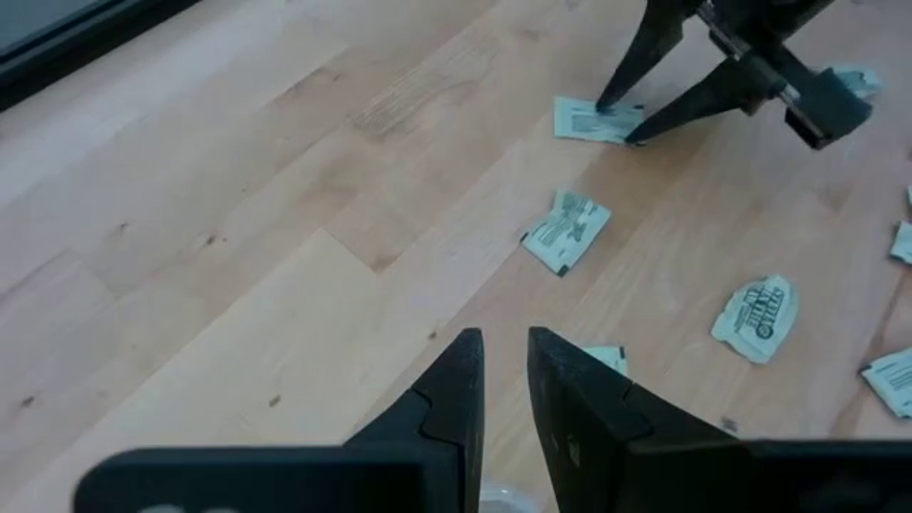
From the look of it, the sachet is 0.313 meters from the camera.
The horizontal offset in the image from the tool tip to the sachet is 0.076 meters right.
In the gripper's camera frame, the direction toward the sachet is up.
